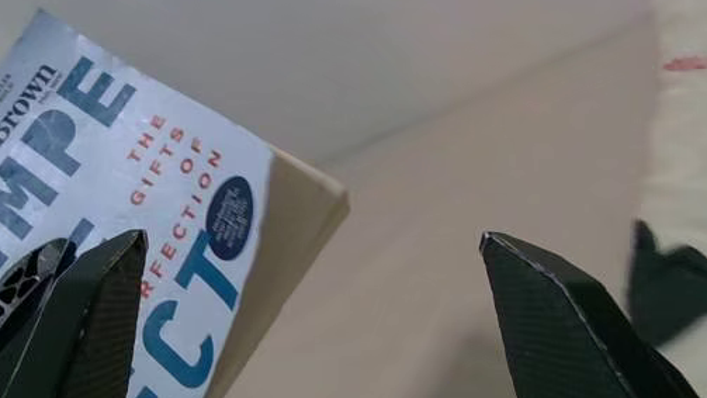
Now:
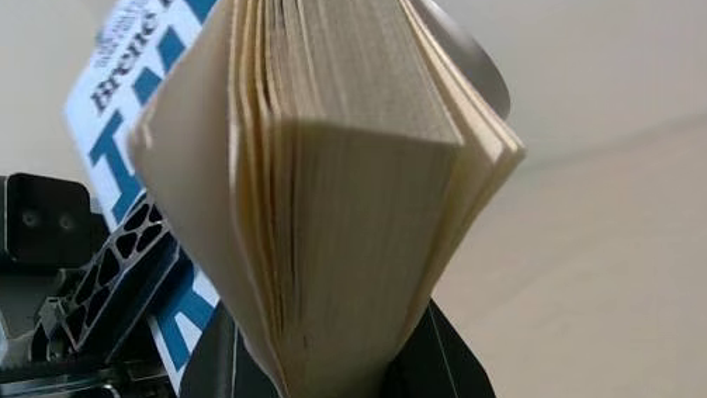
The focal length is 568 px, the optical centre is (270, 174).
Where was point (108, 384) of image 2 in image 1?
moved
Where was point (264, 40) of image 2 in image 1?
moved
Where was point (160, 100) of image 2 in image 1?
moved
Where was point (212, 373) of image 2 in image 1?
on the gripper
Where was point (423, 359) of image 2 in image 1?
on the gripper
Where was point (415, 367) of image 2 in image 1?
on the gripper
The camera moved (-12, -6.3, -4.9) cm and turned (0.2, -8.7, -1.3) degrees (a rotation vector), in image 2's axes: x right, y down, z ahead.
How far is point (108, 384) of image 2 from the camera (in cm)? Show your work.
In image 1: it moved, so can't triangulate
Estimated depth ≈ 16.7 cm
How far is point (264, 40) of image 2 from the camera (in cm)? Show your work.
In image 1: it moved, so can't triangulate
Estimated depth ≈ 6.6 cm
